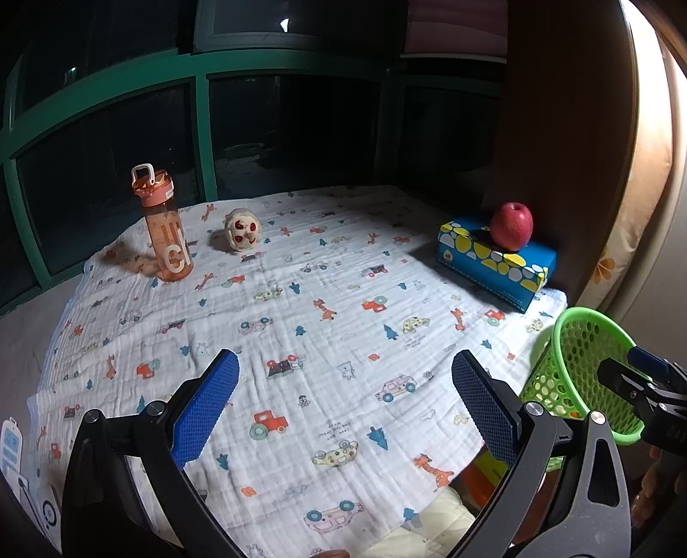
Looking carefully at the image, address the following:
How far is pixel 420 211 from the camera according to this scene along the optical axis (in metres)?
0.764

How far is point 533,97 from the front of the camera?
0.345 metres

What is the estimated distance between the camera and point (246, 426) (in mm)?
249

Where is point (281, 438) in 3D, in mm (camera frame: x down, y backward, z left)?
(173, -243, 70)

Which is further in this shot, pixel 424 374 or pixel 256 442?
pixel 424 374

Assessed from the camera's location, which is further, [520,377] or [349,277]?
[349,277]

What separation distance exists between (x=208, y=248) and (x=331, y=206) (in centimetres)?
37.2

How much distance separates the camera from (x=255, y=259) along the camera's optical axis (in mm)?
523

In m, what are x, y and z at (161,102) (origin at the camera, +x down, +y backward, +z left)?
(-0.430, -0.422, 0.453)

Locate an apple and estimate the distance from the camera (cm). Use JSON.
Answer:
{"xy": [511, 226], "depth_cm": 37.9}

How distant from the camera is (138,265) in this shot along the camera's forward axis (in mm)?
486

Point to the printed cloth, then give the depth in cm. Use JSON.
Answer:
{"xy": [301, 309], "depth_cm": 41.2}

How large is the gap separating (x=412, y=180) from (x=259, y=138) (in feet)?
1.781

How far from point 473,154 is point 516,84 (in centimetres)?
29.8

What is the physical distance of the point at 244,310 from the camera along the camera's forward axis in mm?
402

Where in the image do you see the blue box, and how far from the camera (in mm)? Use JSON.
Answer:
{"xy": [494, 262], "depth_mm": 413}

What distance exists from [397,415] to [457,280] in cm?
30.7

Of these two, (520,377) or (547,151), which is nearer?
(520,377)

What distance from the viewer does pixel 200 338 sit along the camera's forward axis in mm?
346

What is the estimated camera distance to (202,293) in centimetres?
42.7
